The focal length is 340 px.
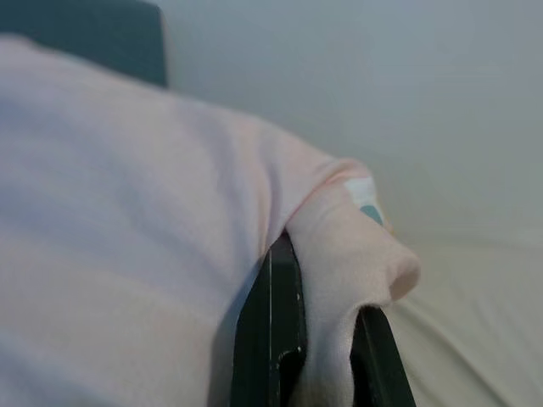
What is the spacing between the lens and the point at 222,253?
0.095 m

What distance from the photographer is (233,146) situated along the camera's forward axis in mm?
120

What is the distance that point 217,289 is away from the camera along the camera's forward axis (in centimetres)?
8.8

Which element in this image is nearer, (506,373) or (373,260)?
(373,260)

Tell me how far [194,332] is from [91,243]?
36 mm

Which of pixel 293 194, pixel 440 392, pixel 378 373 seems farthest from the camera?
pixel 440 392

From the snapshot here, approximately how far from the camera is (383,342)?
65mm

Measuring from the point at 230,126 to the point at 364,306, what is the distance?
0.082 meters

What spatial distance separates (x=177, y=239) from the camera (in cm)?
9.5

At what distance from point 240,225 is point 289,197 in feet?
0.062

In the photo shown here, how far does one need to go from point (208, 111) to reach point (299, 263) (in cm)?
7.3

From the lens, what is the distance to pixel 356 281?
7.3cm

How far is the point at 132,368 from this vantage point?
7.0cm

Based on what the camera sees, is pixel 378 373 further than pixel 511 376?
No

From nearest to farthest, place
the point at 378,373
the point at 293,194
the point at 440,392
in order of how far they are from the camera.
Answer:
the point at 378,373 → the point at 293,194 → the point at 440,392

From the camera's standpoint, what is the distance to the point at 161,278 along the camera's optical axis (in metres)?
0.088

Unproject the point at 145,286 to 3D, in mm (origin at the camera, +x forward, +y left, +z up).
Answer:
(85, 30, -21)

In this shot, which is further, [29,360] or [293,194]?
[293,194]

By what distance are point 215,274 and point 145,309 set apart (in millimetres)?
19

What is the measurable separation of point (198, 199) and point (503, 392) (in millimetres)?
559

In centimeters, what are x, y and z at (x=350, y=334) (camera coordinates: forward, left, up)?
(6.5, -1.6, -2.5)

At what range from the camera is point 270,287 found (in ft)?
0.248

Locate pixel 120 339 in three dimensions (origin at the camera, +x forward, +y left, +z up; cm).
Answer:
(7.4, 3.2, -3.0)
